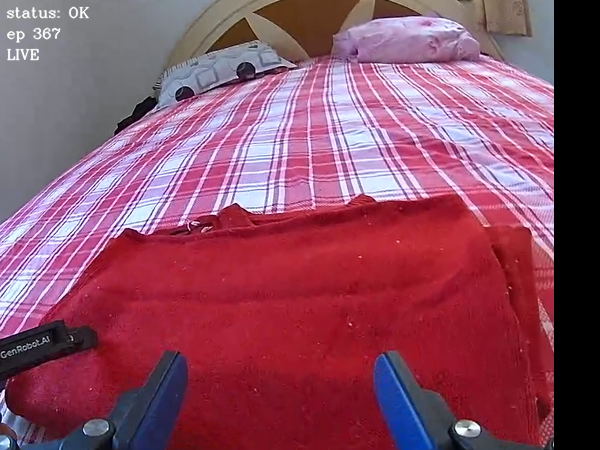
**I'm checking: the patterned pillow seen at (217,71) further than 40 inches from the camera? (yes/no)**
yes

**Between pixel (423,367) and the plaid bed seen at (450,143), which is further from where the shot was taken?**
the plaid bed seen at (450,143)

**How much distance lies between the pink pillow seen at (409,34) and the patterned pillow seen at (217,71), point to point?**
about 31.4 inches

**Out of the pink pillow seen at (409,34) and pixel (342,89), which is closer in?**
pixel (342,89)

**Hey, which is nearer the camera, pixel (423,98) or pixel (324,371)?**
pixel (324,371)

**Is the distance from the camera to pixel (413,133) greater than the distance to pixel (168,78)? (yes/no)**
no

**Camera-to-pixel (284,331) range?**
about 8.5 inches

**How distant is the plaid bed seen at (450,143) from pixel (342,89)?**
about 20.3 inches

